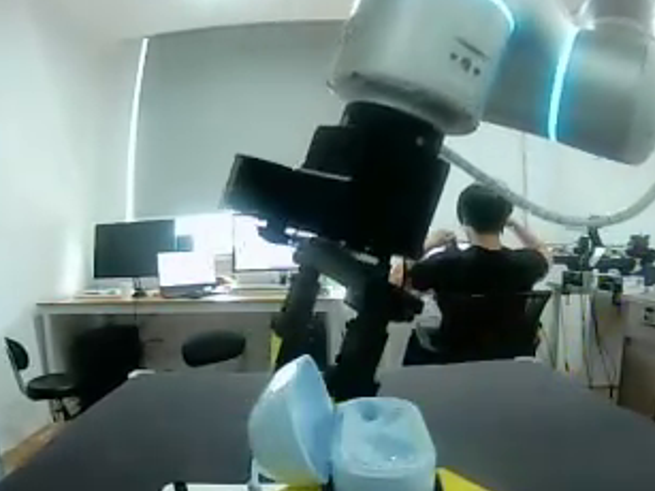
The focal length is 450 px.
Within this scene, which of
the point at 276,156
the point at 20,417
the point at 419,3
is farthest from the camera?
the point at 276,156

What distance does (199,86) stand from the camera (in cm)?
274.6

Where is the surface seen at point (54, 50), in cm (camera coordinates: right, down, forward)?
(-165.3, -121.2, 215.0)

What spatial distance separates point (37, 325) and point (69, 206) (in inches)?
29.83

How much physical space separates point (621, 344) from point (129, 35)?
347.7 cm

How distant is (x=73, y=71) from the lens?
2.38 metres

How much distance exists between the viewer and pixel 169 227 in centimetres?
243.9

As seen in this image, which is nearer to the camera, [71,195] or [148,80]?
[71,195]

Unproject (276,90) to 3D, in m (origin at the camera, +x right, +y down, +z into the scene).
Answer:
(-0.339, -0.985, 2.730)

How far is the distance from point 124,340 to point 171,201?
0.90m

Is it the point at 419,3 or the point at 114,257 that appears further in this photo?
the point at 114,257

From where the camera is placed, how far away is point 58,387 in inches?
62.64

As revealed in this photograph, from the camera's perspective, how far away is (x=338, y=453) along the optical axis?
100 millimetres

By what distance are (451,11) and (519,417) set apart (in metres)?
0.42

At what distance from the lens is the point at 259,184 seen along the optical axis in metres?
0.23

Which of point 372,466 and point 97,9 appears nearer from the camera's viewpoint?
point 372,466

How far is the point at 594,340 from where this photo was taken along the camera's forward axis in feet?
6.25

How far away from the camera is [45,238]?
2.20 meters

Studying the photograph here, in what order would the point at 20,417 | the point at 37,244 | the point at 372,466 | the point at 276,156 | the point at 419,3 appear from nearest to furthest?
the point at 372,466, the point at 419,3, the point at 20,417, the point at 37,244, the point at 276,156

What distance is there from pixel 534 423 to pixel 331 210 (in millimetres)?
356

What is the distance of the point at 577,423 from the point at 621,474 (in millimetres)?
126

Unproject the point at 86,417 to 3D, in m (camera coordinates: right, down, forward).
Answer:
(-0.314, 0.204, 0.482)

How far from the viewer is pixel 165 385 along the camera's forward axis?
0.63m
